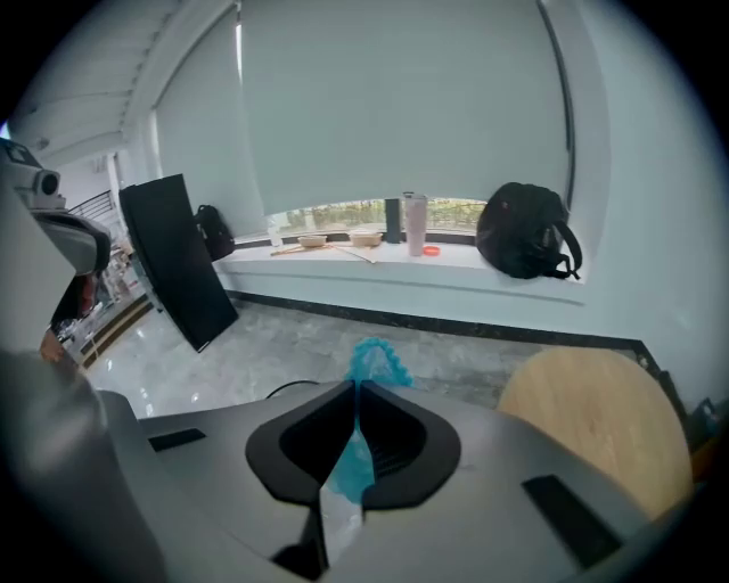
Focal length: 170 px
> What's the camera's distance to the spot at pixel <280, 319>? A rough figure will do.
approximately 107 cm
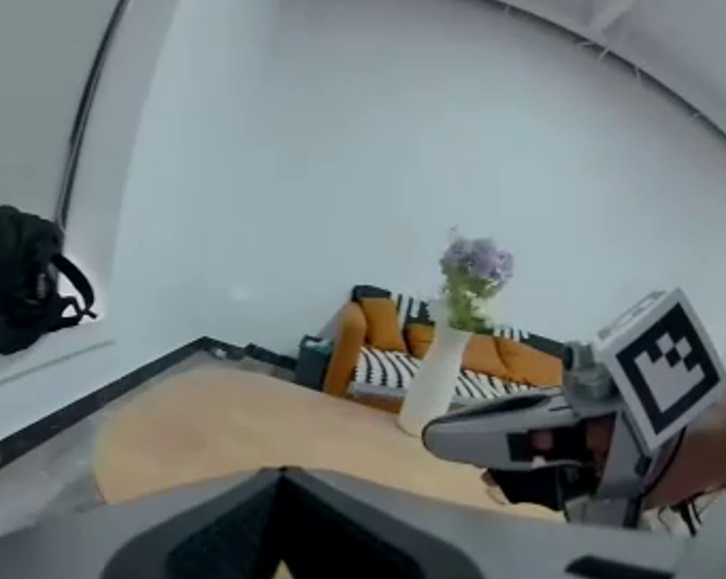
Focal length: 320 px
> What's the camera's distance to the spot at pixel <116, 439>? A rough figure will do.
approximately 32 cm
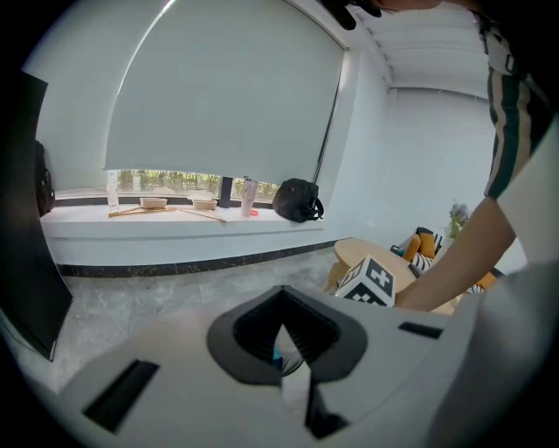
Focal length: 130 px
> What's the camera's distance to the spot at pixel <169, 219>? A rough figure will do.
approximately 59 cm
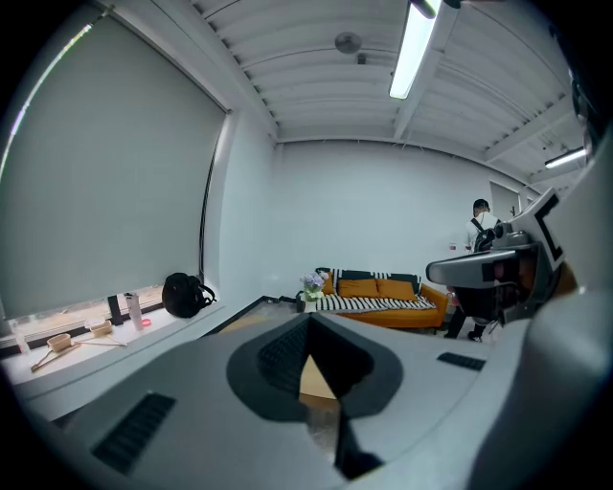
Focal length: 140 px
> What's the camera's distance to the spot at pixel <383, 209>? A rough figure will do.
approximately 195 cm
